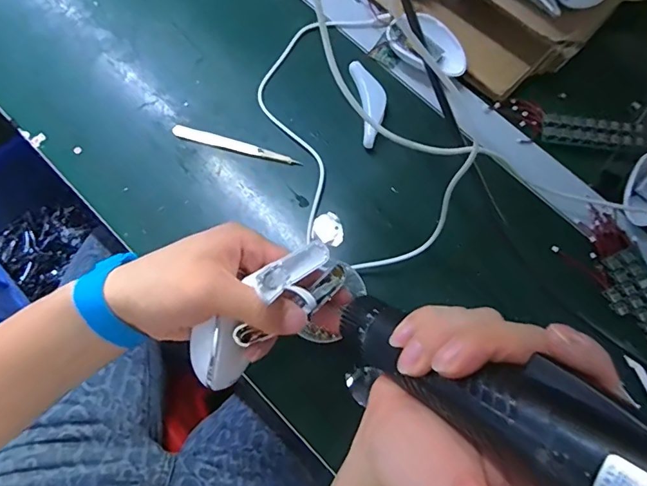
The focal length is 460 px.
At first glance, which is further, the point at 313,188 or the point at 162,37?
the point at 162,37

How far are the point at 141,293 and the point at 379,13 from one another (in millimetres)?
374

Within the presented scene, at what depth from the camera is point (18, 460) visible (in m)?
0.482

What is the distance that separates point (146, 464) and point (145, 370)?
0.439 ft

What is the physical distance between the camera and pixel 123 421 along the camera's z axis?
20.87 inches

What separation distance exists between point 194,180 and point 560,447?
1.235 feet

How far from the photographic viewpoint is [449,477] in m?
0.195

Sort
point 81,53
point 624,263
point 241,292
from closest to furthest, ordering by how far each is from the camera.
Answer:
point 241,292 < point 624,263 < point 81,53

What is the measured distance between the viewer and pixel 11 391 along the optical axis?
12.26 inches

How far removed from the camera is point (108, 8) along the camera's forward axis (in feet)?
1.633

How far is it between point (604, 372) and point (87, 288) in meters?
0.279

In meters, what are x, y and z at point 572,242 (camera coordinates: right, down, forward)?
(0.227, 0.000, 0.410)

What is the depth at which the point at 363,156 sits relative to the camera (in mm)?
442

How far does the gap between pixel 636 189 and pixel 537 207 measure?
89 mm

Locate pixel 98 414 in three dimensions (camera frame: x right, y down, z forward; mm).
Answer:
(-248, 189, 522)

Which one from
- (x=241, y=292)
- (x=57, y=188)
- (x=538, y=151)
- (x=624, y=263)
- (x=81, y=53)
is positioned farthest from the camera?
(x=57, y=188)

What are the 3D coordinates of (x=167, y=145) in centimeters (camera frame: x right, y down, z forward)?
(-15.0, -9.4, 45.4)

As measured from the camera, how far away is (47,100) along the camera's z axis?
471 millimetres

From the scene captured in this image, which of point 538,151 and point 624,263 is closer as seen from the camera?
point 624,263

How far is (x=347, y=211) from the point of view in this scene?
16.87 inches

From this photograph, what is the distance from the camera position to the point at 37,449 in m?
0.487

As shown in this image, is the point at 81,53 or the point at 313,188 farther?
the point at 81,53

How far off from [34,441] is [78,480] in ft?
0.258
